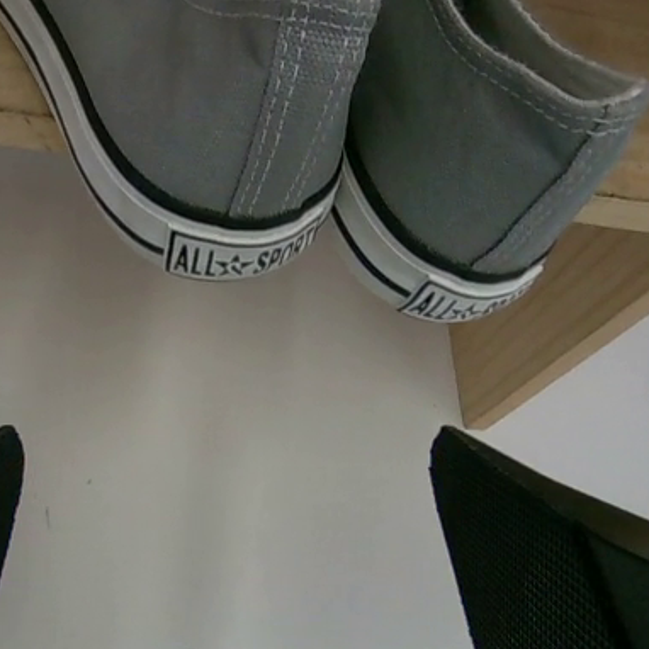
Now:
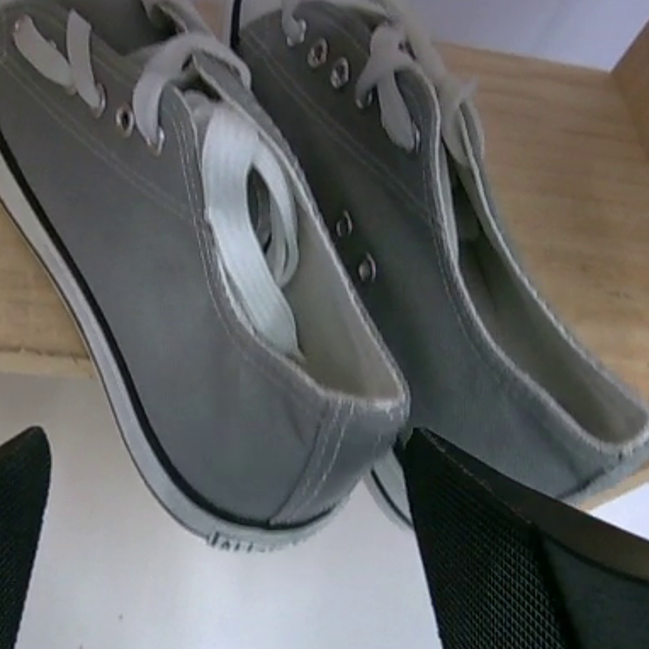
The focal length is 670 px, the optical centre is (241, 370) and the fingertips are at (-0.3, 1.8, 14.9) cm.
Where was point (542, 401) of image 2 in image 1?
[521, 74]
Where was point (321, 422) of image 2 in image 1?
[281, 19]
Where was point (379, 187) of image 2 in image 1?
out of view
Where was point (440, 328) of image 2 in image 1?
[414, 31]
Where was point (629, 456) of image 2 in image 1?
[616, 109]
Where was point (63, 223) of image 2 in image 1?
out of view
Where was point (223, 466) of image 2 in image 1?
[175, 134]
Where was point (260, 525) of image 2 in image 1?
[218, 222]
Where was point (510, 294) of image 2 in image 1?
out of view
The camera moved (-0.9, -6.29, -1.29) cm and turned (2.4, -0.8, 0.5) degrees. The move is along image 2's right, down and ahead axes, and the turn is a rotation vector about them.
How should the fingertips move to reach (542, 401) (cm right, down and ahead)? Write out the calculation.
Same point in image 1: (521, 74)
Lens distortion: small
Without the rotation = (521, 74) rotated by (-2.4, 0.8, -0.5) degrees = (525, 103)
Parallax in y = 103 − 401 = -298 px
Pixels from centre = 103 − 370 = -267 px
Depth = (focal length × move down − pixels from centre × move ahead) ÷ parallax = (670 × (-6.29) − (-267) × (-1.29)) ÷ (-298) = (-4214.3 − 344.43) ÷ (-298) = -4558.73 ÷ (-298) = 15.3 cm
Right of the camera = (x − centre x) × depth ÷ focal length = (542 − 241) × 15.3 ÷ 670 = 6.9 cm
Down from the camera = (y − centre y) × depth ÷ focal length = (401 − 370) × 15.3 ÷ 670 = 0.7 cm
Offset = (right, down, depth) − fingertips = (6.9, 0.7, 15.3) − (-0.3, 1.8, 14.9) = (7.2, -1.1, 0.4) cm
Is that point where the fingertips would close? no
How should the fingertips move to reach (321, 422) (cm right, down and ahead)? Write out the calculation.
Same point in image 1: (281, 19)
Lens distortion: small
Without the rotation = (281, 19) rotated by (-2.4, 0.8, -0.5) degrees = (287, 53)
Parallax in y = 53 − 422 = -369 px
Pixels from centre = 53 − 370 = -317 px
Depth = (focal length × move down − pixels from centre × move ahead) ÷ parallax = (670 × (-6.29) − (-317) × (-1.29)) ÷ (-369) = (-4214.3 − 408.93) ÷ (-369) = -4623.23 ÷ (-369) = 12.5 cm
Right of the camera = (x − centre x) × depth ÷ focal length = (321 − 241) × 12.5 ÷ 670 = 1.5 cm
Down from the camera = (y − centre y) × depth ÷ focal length = (422 − 370) × 12.5 ÷ 670 = 1.0 cm
Offset = (right, down, depth) − fingertips = (1.5, 1.0, 12.5) − (-0.3, 1.8, 14.9) = (1.8, -0.8, -2.4) cm
Is that point where the fingertips would close? no
